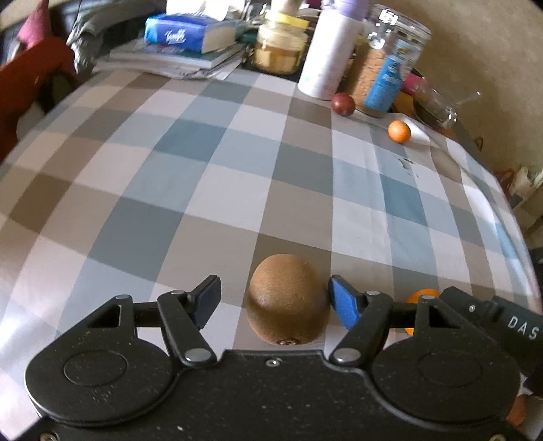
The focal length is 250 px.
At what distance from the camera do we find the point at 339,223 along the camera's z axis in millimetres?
227

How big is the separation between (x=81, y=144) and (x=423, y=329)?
1.071 ft

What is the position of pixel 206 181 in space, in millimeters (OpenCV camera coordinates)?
(-61, -36, 221)

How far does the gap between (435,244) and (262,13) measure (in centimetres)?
65.9

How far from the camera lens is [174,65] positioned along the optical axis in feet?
1.119

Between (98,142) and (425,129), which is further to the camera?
(425,129)

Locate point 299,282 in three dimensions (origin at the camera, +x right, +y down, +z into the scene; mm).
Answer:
(13, 32, 129)

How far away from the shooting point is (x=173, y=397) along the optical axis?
0.142 feet

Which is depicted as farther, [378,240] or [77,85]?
[77,85]

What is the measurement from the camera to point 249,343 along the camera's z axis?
0.499ft

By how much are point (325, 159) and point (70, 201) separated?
26.9cm

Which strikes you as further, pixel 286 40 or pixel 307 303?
pixel 286 40

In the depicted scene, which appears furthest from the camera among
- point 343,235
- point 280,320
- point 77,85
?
point 77,85

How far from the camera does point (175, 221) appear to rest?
0.191 m

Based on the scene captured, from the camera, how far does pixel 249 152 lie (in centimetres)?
25.6

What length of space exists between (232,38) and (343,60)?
0.760ft

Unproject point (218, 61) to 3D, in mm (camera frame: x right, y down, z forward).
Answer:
(-95, -276, 366)

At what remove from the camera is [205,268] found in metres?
0.176

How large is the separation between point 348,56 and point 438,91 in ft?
0.602

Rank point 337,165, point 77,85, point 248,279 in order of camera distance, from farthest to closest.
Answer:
point 77,85
point 337,165
point 248,279

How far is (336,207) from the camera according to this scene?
0.781ft

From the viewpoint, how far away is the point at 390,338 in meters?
0.168

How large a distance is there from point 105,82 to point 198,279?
36.3 cm
